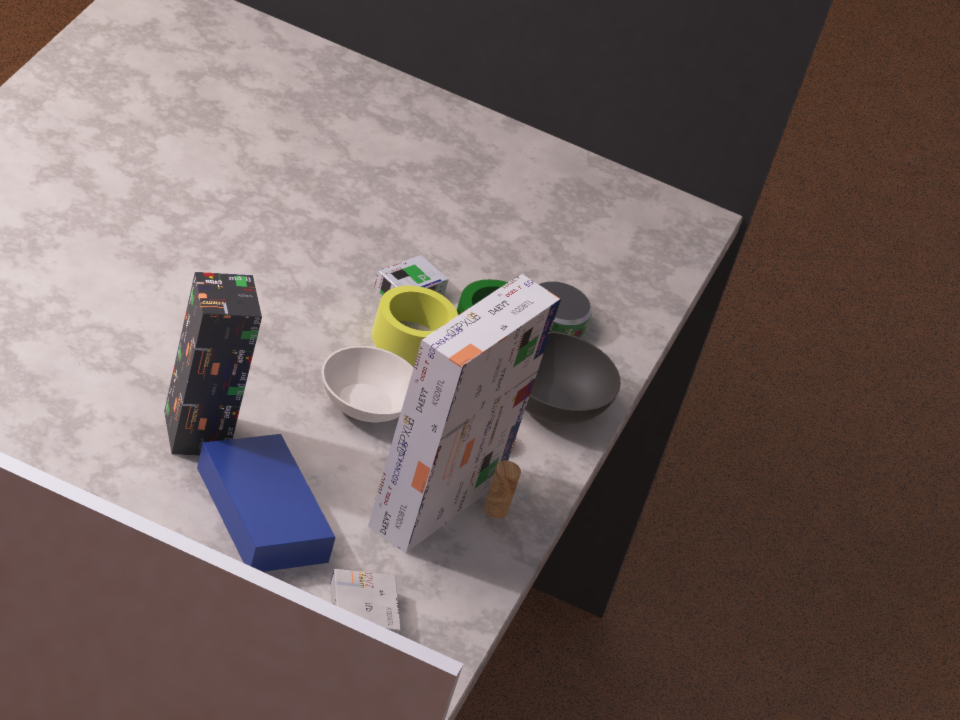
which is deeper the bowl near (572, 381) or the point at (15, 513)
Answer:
the bowl near (572, 381)
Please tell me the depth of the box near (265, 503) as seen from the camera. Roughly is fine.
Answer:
around 3.1 m
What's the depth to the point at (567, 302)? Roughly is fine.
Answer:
around 3.6 m
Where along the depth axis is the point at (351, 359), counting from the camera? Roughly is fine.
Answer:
around 3.4 m
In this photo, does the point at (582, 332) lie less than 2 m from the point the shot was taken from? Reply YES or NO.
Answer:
NO
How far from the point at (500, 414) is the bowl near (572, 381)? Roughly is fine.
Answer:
around 0.3 m
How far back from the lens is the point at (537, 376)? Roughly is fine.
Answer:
around 3.5 m
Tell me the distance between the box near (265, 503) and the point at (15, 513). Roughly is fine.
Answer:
around 0.3 m
